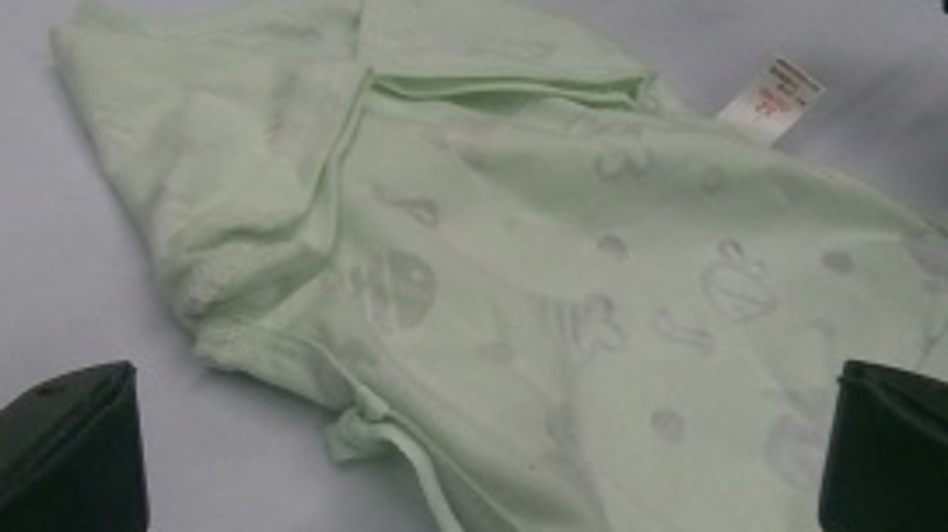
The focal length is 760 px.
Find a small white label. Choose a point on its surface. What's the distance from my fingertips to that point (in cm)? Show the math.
Where the fingertips would meet: at (464, 400), depth ≈ 11.4 cm
Small white label: at (771, 92), depth ≈ 26.6 cm
Ahead = object depth − fingertip depth = 26.6 − 11.4 = 15.2 cm
Right of the fingertips ≈ 12.1 cm
Down from the fingertips ≈ -9.8 cm
Total distance = √(ahead² + right² + down²) = √(15.2² + 12.1² + (-9.8)²) = 21.8 cm
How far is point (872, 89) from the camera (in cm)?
31.0
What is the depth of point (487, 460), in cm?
13.8
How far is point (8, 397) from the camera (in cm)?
14.9
